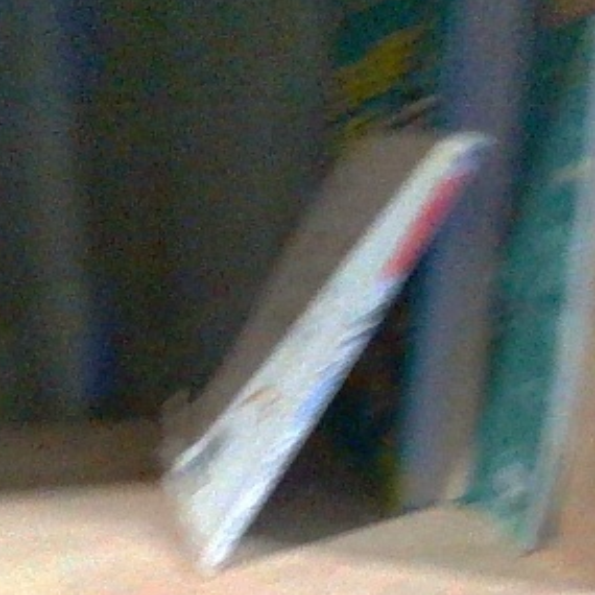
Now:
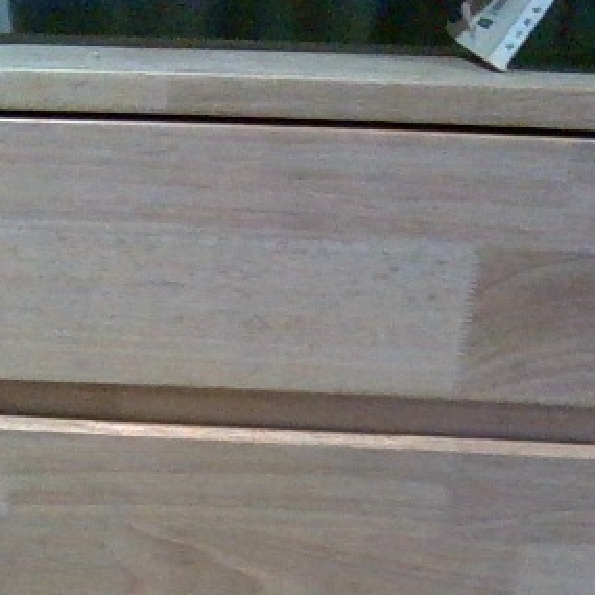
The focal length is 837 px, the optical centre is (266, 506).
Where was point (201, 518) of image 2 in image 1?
out of view
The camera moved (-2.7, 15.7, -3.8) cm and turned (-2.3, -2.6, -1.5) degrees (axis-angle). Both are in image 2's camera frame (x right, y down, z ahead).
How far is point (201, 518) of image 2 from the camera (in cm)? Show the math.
Same point in image 1: out of view, so can't triangulate
Depth: about 47.5 cm
